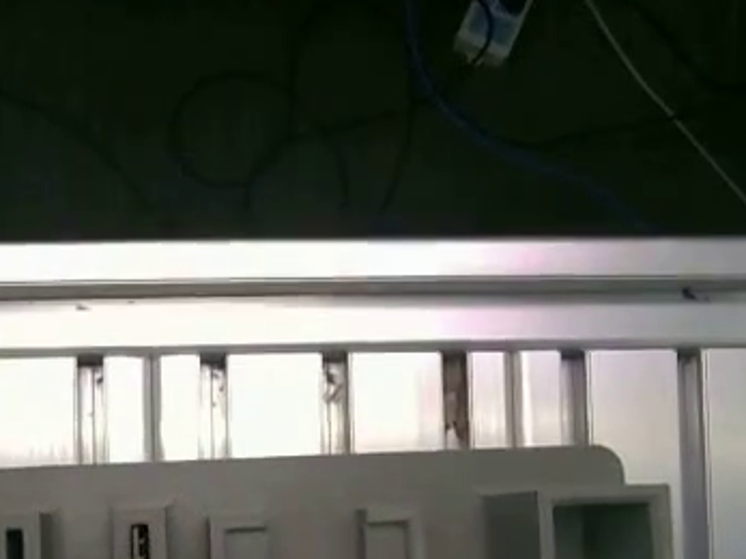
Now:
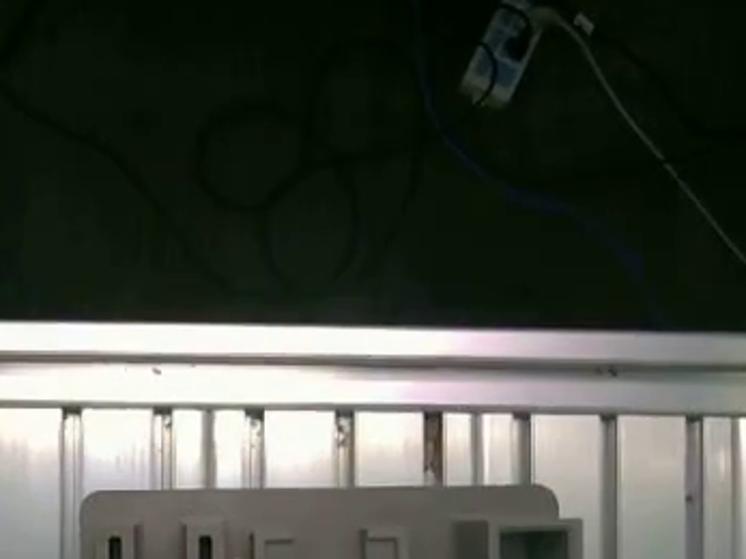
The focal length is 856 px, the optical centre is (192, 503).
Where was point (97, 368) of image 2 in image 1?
[5, 307]
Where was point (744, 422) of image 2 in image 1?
out of view
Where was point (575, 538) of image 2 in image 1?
[659, 511]
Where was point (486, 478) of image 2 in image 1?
[528, 438]
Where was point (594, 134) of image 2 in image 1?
[601, 93]
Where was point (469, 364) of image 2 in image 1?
[500, 288]
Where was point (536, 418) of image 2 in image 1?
[592, 356]
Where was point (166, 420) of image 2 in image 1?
[97, 373]
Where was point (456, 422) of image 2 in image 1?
[485, 365]
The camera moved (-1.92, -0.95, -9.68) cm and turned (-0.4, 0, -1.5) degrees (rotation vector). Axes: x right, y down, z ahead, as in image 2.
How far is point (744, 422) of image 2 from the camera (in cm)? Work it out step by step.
Same point in image 1: out of view, so can't triangulate
Depth by eye ≈ 38.2 cm
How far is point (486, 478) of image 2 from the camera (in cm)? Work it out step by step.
Same point in image 1: (528, 438)
Lens distortion: small
With the camera's turn undone = (528, 438) rotated by (0.4, 0, 1.5) degrees = (530, 441)
Disparity in x = 530 - 486 = 44 px
Pixels from centre = 530 - 192 = 338 px
Depth = (focal length · move right - pixels from centre · move ahead) / disparity = (856 · (-1.92) - 338 · (-9.68)) / 44 = (-1643.52 - (-3271.84)) / 44 = 1628.32 / 44 = 37.0 cm
